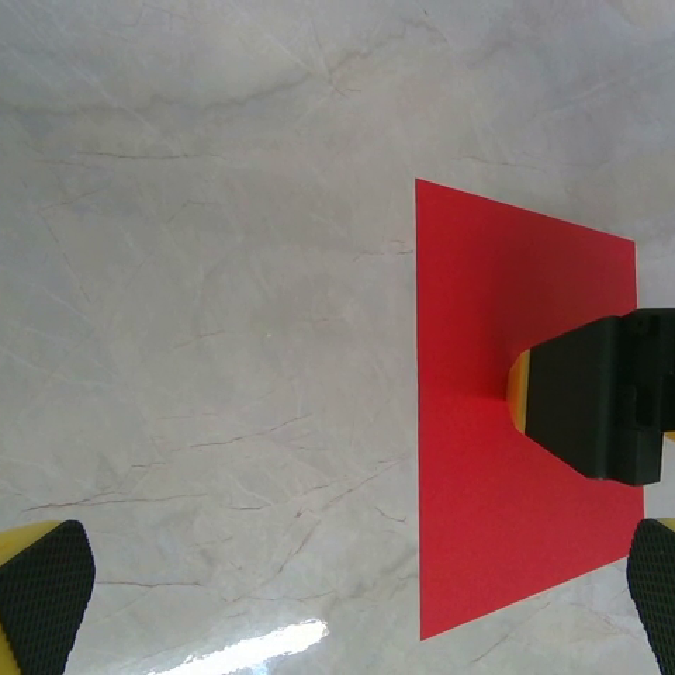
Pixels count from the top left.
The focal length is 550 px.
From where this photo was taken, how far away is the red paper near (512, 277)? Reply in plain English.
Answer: From the lens, the red paper is about 0.270 m away.
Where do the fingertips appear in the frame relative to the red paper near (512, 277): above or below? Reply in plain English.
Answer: In the frame, the fingertips are below the red paper near (512, 277).
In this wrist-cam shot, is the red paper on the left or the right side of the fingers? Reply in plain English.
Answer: The lateral correction needed for the red paper is to the right.
